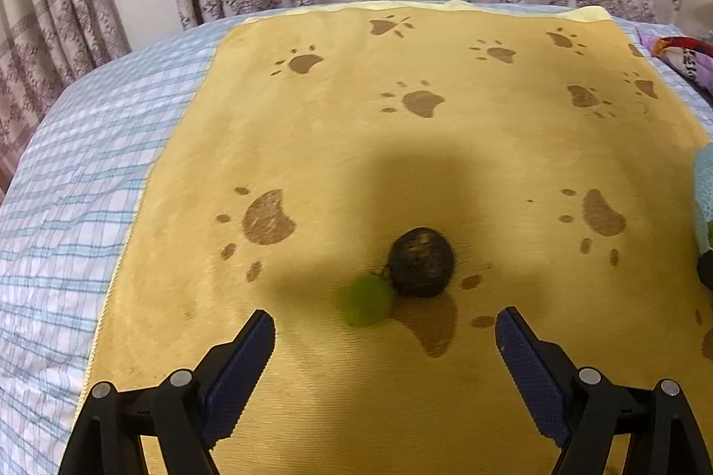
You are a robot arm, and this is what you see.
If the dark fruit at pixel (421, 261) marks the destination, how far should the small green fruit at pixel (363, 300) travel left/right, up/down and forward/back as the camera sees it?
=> 3.2 cm right, then 2.0 cm up, then 1.1 cm forward
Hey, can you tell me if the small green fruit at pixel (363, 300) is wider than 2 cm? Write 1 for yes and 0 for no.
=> 1
